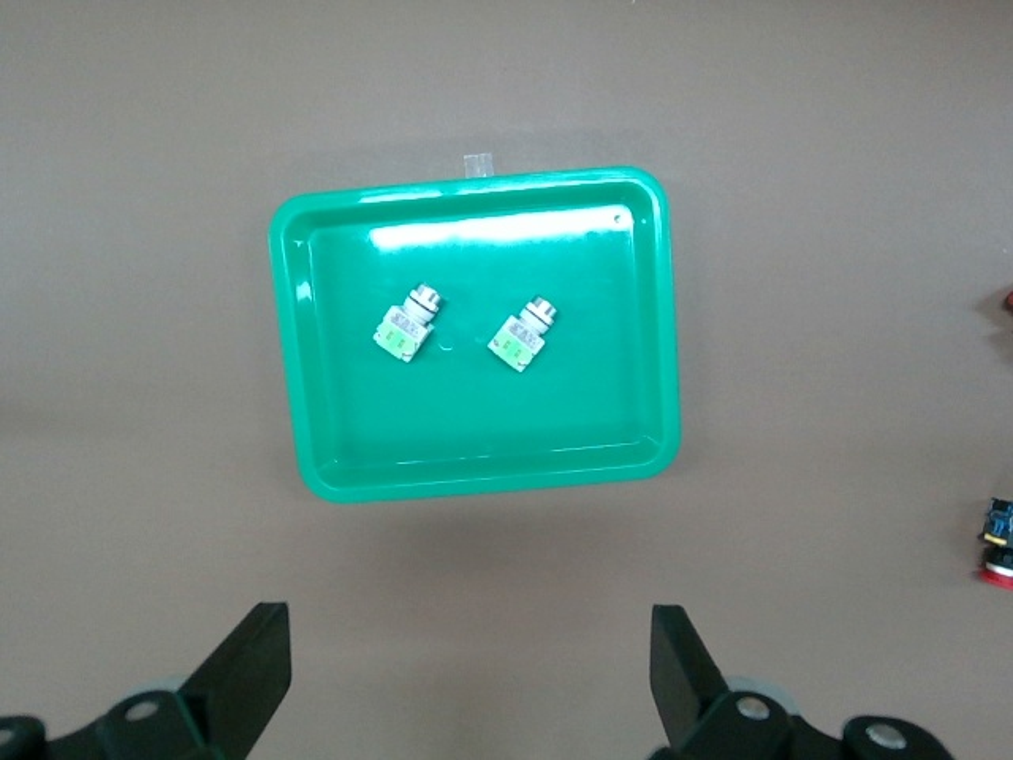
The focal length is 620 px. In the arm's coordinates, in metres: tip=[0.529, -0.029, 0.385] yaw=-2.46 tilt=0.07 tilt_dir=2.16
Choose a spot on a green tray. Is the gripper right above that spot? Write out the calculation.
Green tray: at (475, 475)
Spot straight below the gripper: (502, 388)
Offset right in the image ≈ -0.024 m
Offset up in the image ≈ -0.074 m
Image right, in the arm's axes = (cos(yaw), sin(yaw)) = (cos(-2.46), sin(-2.46)) = (-0.777, -0.630)
Image up, in the arm's axes = (-sin(yaw), cos(yaw)) = (0.630, -0.777)
Move = offset right × image right + offset up × image up = -0.024 × (-0.777, -0.630) + (-0.074) × (0.630, -0.777) = (-0.028, 0.073) m
Target = tip + move = (0.529, -0.029) + (-0.028, 0.073) = (0.501, 0.044) m
Length of the move = √((-0.028)² + 0.073²) = 0.078 m
Lined up (within 0.02 m)? 0.078 ≥ 0.02, so no
